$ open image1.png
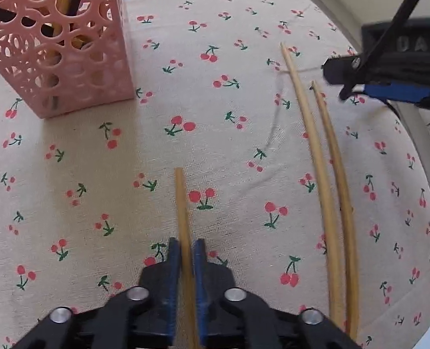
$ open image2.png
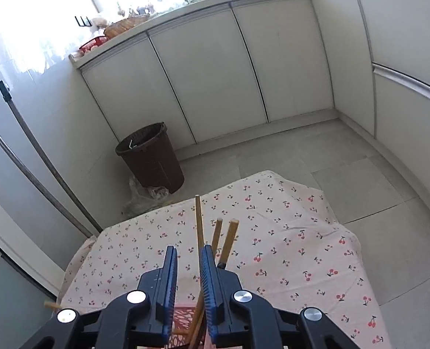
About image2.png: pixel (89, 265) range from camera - 46.7 cm
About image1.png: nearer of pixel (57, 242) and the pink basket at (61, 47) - the pink basket at (61, 47)
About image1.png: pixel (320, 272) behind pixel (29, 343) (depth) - 9.1 cm
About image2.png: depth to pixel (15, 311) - 27.9 cm
